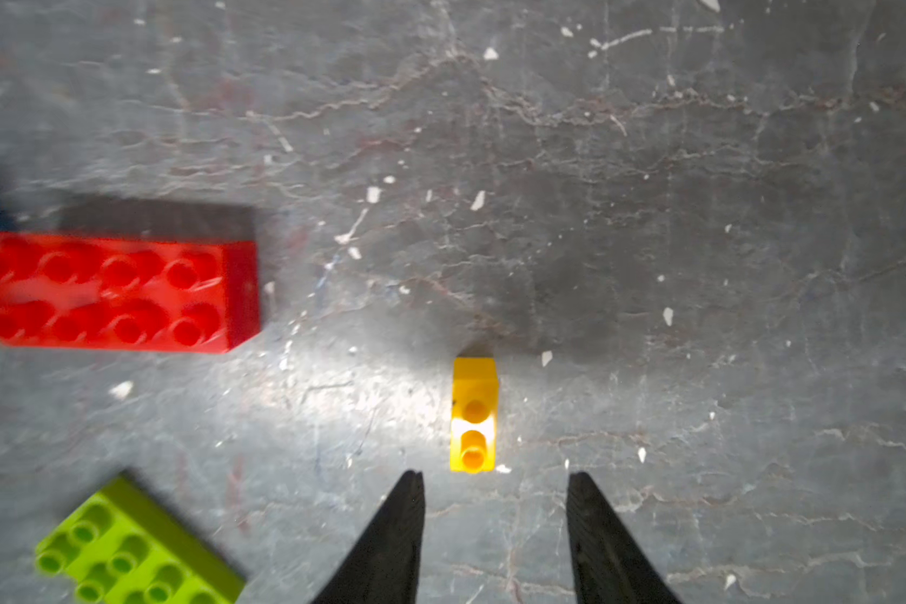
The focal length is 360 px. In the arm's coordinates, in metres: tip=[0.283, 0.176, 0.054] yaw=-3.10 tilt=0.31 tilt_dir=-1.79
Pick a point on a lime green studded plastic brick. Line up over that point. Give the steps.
Lime green studded plastic brick: pixel (131, 557)
Where the gripper would land: (497, 431)
Offset right in the image ~ -0.130 m
Offset up in the image ~ -0.047 m
Image right, in the arm's axes = (cos(yaw), sin(yaw)) = (cos(-3.10), sin(-3.10)) = (-0.999, -0.042)
Image up, in the arm's axes = (-sin(yaw), cos(yaw)) = (0.042, -0.999)
Move = offset right * image right + offset up * image up = -0.130 * (-0.999, -0.042) + (-0.047) * (0.042, -0.999) = (0.128, 0.052) m
Goal = tip + move = (0.283, 0.176) + (0.128, 0.052) = (0.411, 0.228) m
Length of the move = sqrt(0.128**2 + 0.052**2) = 0.138 m
Lined up to begin with (within 0.02 m)? 0.138 >= 0.02, so no
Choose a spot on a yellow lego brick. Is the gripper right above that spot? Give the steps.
Yellow lego brick: pixel (474, 406)
Where the gripper would land: (497, 431)
Offset right in the image ~ -0.008 m
Offset up in the image ~ 0.008 m
Image right, in the arm's axes = (cos(yaw), sin(yaw)) = (cos(-3.10), sin(-3.10)) = (-0.999, -0.042)
Image up, in the arm's axes = (-sin(yaw), cos(yaw)) = (0.042, -0.999)
Move = offset right * image right + offset up * image up = -0.008 * (-0.999, -0.042) + 0.008 * (0.042, -0.999) = (0.008, -0.008) m
Goal = tip + move = (0.283, 0.176) + (0.008, -0.008) = (0.291, 0.168) m
Length of the move = sqrt(0.008**2 + (-0.008)**2) = 0.011 m
Lined up (within 0.02 m)? 0.011 < 0.02, so yes
